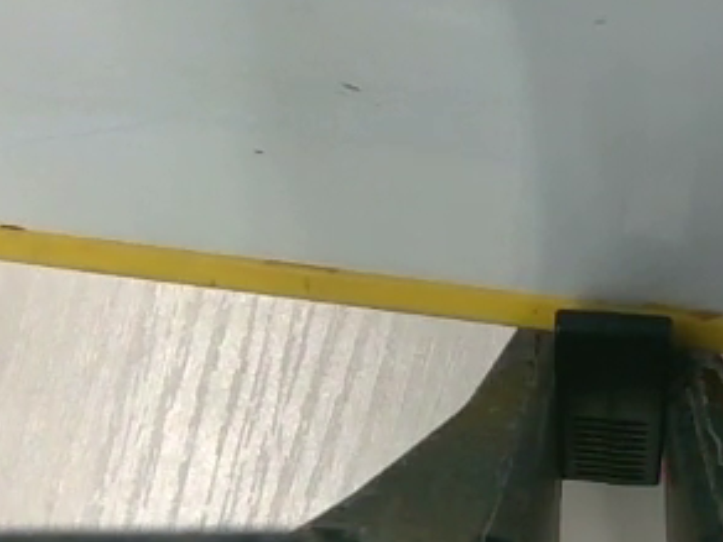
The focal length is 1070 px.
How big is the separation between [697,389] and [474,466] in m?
0.029

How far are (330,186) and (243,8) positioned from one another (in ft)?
0.080

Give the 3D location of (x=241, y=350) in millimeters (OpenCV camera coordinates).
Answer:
(-16, 11, 163)

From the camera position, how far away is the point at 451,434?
4.07 inches

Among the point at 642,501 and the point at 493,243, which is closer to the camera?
the point at 493,243

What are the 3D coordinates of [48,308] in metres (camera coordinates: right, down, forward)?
(-0.043, 0.005, 0.171)

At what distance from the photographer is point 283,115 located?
11.1 cm

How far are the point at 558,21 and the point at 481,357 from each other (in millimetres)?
73

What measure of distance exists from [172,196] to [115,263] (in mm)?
18

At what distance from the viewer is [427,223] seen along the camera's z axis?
0.119 m

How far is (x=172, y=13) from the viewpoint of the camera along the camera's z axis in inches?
4.06

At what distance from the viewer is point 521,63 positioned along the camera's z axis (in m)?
0.095

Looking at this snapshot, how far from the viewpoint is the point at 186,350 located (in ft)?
0.543

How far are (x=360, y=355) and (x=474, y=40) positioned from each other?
2.85 inches

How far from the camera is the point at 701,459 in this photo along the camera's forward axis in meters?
0.091

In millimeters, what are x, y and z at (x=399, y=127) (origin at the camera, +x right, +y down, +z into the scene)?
(4, -14, 107)

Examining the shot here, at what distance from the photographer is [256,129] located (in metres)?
0.114

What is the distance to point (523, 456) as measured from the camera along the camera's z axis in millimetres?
95

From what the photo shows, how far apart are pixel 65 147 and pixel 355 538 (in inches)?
2.50
